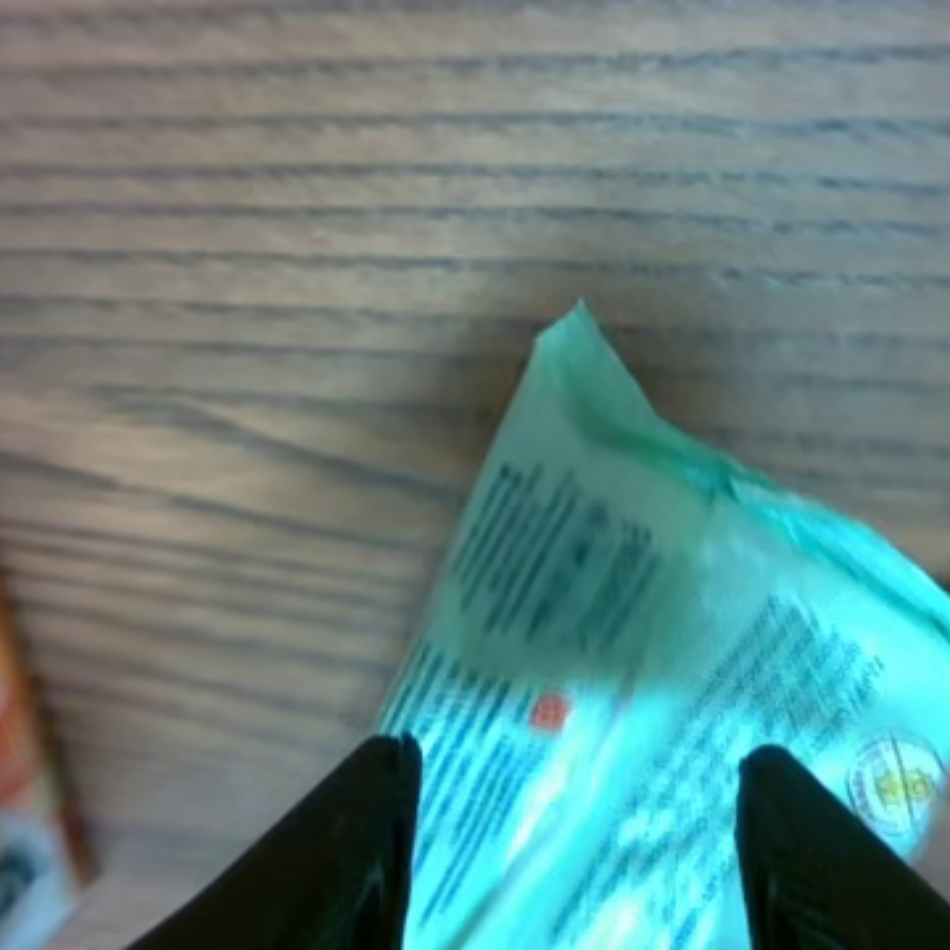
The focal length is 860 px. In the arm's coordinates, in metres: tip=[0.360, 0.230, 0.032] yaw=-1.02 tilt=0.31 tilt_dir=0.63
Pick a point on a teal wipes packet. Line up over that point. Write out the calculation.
Teal wipes packet: pixel (716, 568)
Where the gripper would land: (588, 692)
Gap right in the image ≈ 0.017 m
Gap up in the image ≈ 0.019 m
Image right, in the arm's axes = (cos(yaw), sin(yaw)) = (cos(-1.02), sin(-1.02)) = (0.523, -0.852)
Image up, in the arm's axes = (-sin(yaw), cos(yaw)) = (0.852, 0.523)
Move = gap right × image right + gap up × image up = 0.017 × (0.523, -0.852) + 0.019 × (0.852, 0.523) = (0.025, -0.005) m
Goal = tip + move = (0.360, 0.230) + (0.025, -0.005) = (0.385, 0.225) m
Distance to move = √(0.025² + (-0.005)²) = 0.025 m
Lined up to begin with (within 0.02 m)? 0.025 ≥ 0.02, so no
